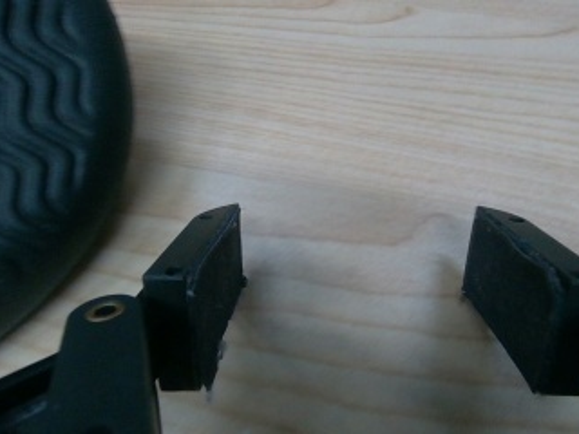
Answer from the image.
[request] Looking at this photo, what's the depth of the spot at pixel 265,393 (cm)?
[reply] 9.7 cm.
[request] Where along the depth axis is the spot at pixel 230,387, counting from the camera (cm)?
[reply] The depth is 9.8 cm.
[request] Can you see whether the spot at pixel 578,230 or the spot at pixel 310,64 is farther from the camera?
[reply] The spot at pixel 310,64 sits farther back.
